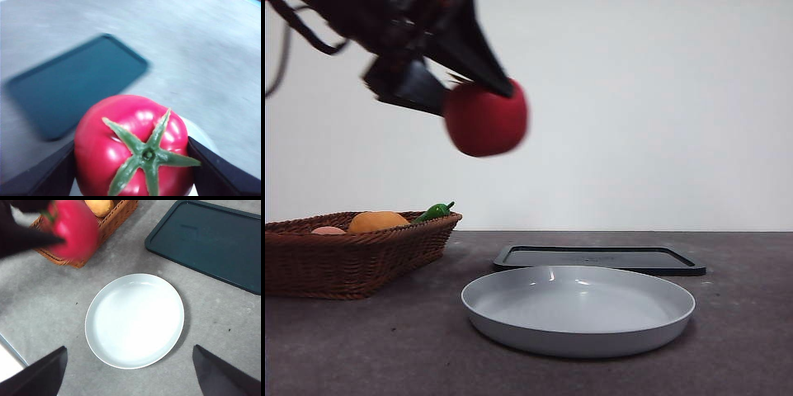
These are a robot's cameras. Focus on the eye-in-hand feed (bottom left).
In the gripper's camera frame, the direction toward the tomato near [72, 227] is up.
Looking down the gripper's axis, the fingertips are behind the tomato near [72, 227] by 164 millimetres.
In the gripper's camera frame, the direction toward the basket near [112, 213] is up.
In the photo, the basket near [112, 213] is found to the left of the gripper.
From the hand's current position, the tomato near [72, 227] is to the left.
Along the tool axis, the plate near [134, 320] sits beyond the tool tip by 249 millimetres.
